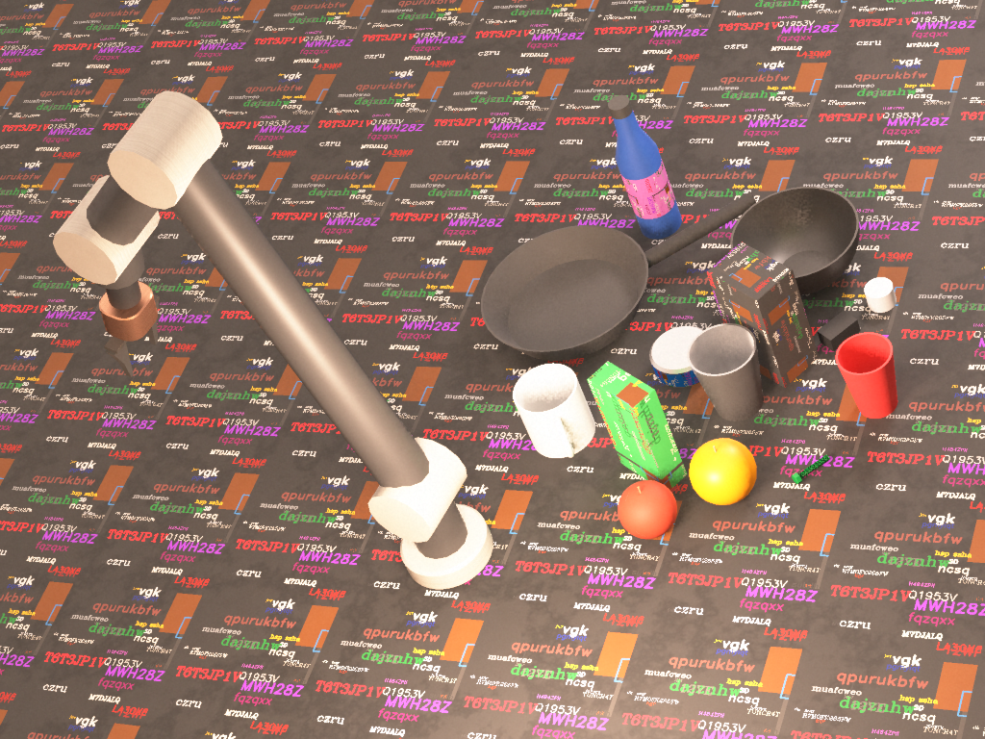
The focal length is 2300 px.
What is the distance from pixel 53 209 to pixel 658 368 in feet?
3.90

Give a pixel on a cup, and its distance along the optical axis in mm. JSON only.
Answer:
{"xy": [728, 369], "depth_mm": 2978}

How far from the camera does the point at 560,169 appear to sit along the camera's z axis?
3.40m

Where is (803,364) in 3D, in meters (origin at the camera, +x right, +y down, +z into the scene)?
(0.402, -0.007, 2.972)

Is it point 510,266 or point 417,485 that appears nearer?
point 417,485

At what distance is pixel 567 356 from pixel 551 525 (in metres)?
0.28

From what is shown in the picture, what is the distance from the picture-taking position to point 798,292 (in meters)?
2.90

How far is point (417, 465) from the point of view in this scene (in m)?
2.81

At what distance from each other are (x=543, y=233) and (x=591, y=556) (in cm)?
61.5

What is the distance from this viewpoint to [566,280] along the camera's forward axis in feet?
10.59

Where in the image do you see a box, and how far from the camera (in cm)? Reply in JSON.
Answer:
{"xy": [765, 310], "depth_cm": 287.4}

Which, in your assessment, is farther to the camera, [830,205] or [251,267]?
[830,205]

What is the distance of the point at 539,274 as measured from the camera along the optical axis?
3252mm

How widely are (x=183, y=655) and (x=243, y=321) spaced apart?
603 mm

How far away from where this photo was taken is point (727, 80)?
134.67 inches

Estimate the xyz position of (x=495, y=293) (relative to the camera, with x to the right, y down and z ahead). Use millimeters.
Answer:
(5, -105, 3214)

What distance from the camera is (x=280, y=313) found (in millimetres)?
2640

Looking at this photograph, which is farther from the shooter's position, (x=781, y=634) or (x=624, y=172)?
(x=624, y=172)

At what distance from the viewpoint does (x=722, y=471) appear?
9.229 ft
